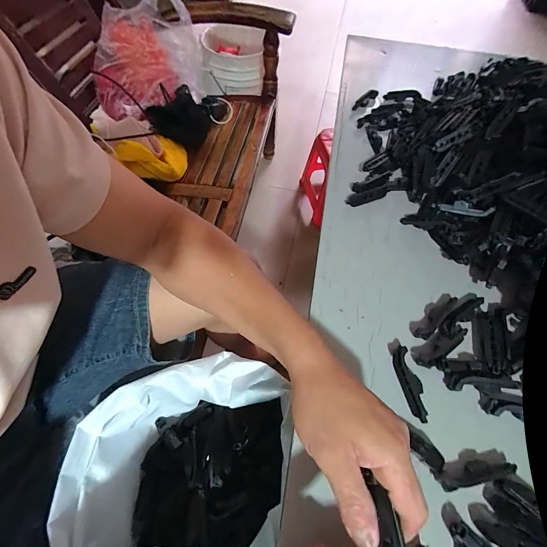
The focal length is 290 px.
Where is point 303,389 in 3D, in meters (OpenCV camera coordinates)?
(0.023, 0.089, 0.220)

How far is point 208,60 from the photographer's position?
43.79 inches

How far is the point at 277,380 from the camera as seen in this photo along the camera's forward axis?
408 mm

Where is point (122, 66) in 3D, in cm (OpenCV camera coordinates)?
(-42.9, -58.9, 81.7)

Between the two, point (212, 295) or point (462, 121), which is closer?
point (212, 295)

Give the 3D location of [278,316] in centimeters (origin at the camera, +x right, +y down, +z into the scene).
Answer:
(0.5, 4.0, 26.3)

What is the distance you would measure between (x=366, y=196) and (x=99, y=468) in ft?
1.749

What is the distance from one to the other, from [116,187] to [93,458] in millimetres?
349

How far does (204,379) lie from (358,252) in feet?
0.915

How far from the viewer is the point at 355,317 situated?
1.151 ft

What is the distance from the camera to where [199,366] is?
0.408m

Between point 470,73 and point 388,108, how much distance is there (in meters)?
0.255

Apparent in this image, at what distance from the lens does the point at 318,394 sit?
0.214m

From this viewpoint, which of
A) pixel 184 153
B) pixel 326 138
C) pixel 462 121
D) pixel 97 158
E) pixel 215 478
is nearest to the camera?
pixel 97 158

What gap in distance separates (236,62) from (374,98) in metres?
0.759

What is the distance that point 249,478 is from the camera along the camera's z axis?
42.2 centimetres

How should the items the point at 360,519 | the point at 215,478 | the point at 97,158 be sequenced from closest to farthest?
the point at 360,519
the point at 97,158
the point at 215,478

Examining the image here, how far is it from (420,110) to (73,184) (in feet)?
1.881

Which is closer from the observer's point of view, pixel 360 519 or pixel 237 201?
pixel 360 519

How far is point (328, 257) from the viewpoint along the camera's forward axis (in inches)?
15.56

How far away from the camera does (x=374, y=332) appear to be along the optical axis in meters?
0.342

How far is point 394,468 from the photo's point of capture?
19.4 centimetres

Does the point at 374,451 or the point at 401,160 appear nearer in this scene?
the point at 374,451
